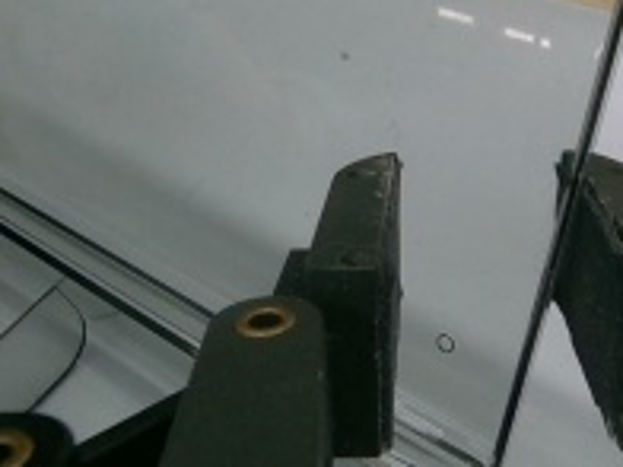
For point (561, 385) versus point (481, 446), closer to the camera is point (481, 446).
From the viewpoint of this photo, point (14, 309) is 8.5 inches away.
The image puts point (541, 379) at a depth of 6.4 inches.
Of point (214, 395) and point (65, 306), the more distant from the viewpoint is point (65, 306).
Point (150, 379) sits 7.4 inches from the camera.
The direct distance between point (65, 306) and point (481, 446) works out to 4.9 inches.
